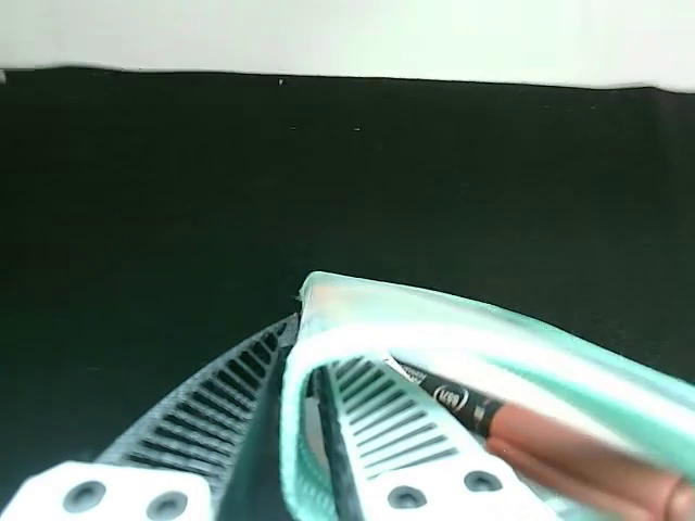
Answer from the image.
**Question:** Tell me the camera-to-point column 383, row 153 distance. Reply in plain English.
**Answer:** Point column 383, row 153 sits about 13.5 inches away.

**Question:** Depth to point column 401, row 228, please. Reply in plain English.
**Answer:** 12.7 inches.

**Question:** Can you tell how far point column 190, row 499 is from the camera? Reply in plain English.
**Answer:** Its depth is about 2.8 inches.

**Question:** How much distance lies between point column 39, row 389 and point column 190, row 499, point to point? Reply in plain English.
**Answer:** It comes to 10.1 inches.

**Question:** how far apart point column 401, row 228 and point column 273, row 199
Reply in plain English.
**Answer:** Around 3.4 inches.

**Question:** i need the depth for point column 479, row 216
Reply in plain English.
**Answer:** Around 13.0 inches.

